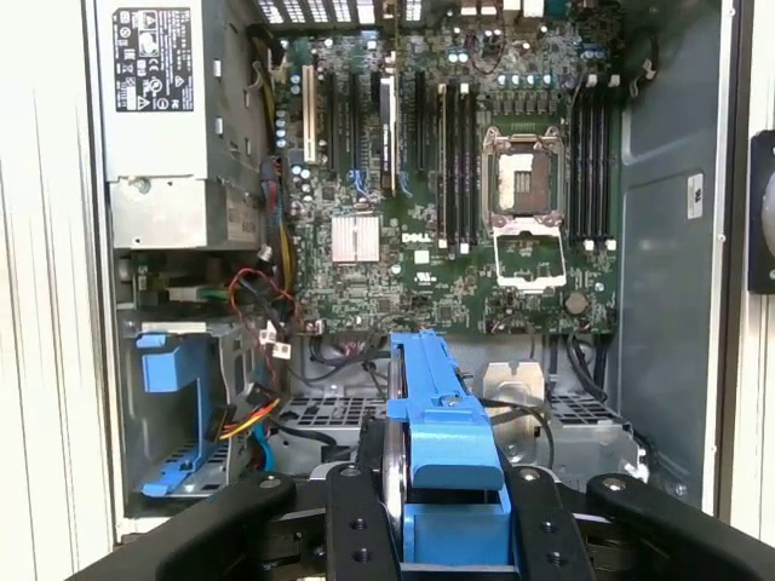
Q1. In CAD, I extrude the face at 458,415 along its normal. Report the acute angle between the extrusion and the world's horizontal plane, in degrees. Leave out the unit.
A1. 12

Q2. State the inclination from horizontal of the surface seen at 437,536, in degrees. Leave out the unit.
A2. 6

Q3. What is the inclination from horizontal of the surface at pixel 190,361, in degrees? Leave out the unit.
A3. 78

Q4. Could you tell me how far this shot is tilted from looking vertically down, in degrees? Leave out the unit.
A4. 4

